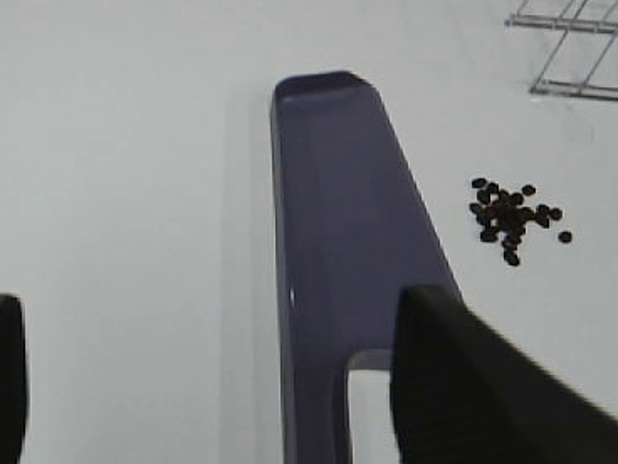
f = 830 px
[request] Range to the dustpan? Reply in plain English.
[reply] The dustpan sits 477 mm from the camera.
[request] What's the fingertip-to-target distance if the target is the beans? Reply in plain English.
[reply] Measured at the fingertips, my distance to the beans is 449 mm.
[request] With respect to the gripper, is the dustpan located on the left or on the right? Reply in plain English.
[reply] The dustpan lies to the gripper's right.
